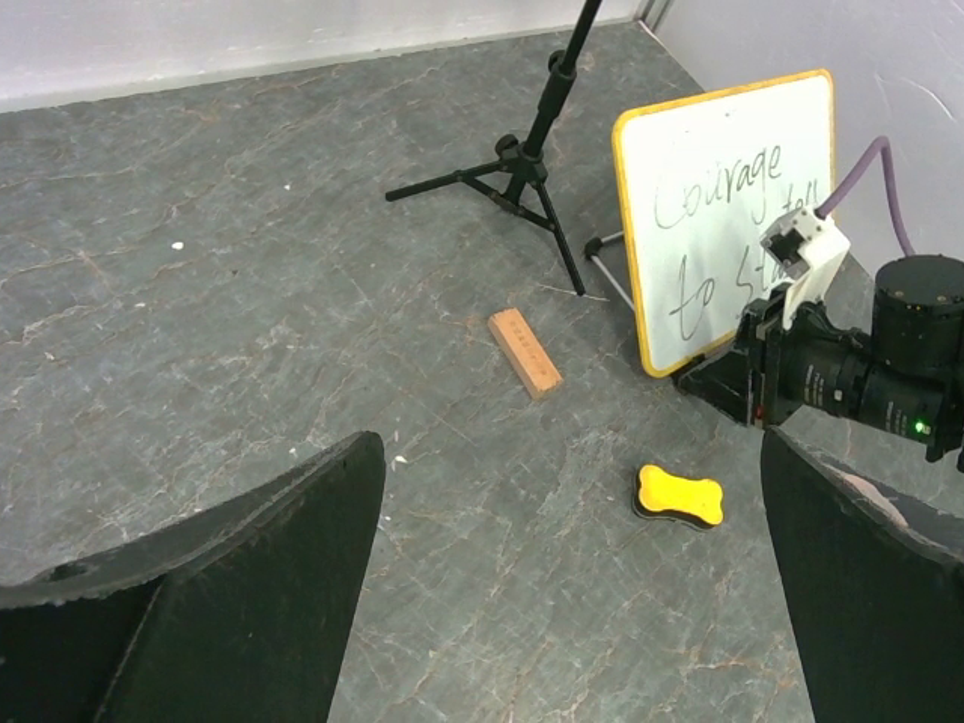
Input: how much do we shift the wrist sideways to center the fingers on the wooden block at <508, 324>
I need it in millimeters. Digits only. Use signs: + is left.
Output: 52
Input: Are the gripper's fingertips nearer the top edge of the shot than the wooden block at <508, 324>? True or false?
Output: False
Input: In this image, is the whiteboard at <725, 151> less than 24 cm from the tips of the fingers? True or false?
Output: False
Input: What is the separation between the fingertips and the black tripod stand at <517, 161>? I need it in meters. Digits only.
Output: 0.444
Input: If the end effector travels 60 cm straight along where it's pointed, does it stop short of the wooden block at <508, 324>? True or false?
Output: False
